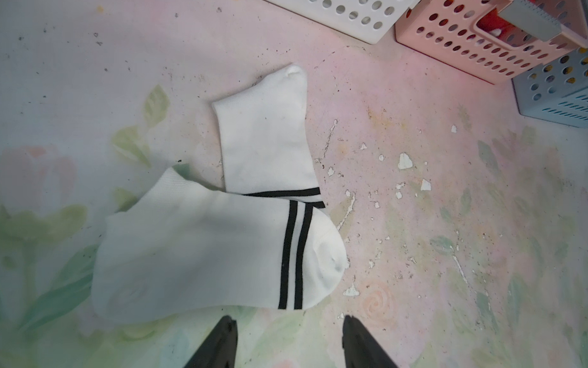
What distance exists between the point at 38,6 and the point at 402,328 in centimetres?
36.4

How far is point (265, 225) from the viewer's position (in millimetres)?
166

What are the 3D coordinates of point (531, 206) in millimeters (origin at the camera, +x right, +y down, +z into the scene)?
(332, 29, 304)

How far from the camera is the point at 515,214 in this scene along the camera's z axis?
28.8 cm

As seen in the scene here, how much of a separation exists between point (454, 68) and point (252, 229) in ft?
1.104

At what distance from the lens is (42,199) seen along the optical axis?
0.125 metres

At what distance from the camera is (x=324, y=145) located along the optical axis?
20.3 cm

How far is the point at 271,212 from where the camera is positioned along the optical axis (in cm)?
16.7

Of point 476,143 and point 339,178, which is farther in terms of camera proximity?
point 476,143

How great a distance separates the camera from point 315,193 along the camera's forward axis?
0.616ft

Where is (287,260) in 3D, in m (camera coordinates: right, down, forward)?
(-0.006, 0.057, 0.165)

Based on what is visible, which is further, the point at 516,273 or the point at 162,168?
the point at 516,273

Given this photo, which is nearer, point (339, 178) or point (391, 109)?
point (339, 178)

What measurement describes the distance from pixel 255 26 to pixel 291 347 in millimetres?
258

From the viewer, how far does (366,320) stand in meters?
0.181

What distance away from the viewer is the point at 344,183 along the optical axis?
0.202 meters

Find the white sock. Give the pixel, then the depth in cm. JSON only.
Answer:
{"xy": [207, 250], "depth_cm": 14.9}
